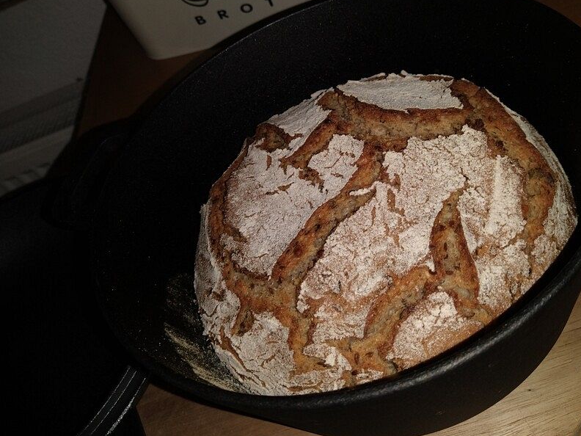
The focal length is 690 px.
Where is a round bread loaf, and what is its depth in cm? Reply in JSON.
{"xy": [374, 230], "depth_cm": 36.6}
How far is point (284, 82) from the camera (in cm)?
47.1
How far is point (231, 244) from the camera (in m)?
0.40
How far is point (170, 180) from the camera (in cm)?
44.0
